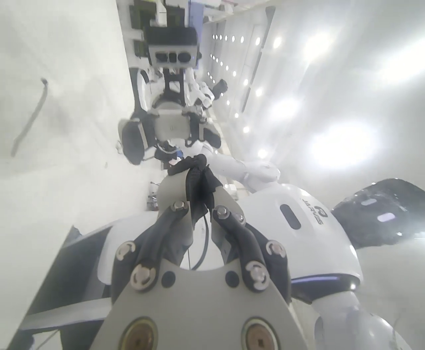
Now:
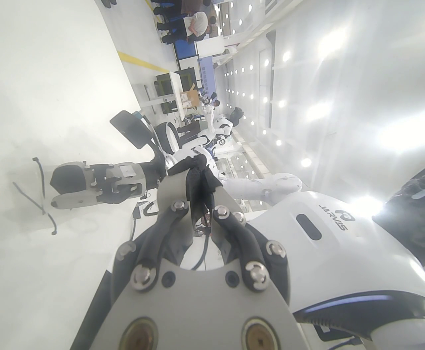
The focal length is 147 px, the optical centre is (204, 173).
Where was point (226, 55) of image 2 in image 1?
[220, 12]
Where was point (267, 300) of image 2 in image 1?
on the gripper
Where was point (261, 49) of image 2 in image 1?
[256, 23]
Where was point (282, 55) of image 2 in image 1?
[273, 40]
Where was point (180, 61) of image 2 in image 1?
out of view
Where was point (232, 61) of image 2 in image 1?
[225, 24]
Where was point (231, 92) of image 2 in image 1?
[215, 60]
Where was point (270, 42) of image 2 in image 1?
[267, 18]
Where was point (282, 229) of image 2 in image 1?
[266, 215]
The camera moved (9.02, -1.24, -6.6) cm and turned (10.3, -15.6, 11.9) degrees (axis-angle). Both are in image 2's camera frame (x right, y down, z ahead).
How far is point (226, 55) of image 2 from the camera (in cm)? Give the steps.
Match in image 1: (220, 12)
Lens distortion: small
Without the rotation = (220, 12) rotated by (-10.3, 15.6, -11.9) degrees = (229, 53)
Parallax in x = 229 - 226 = 3 px, too small to triangulate
Estimated depth ~ 567.8 cm
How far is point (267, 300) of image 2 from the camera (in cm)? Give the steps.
Match in image 1: it moves with the camera, so can't triangulate
Estimated depth ~ 5.3 cm
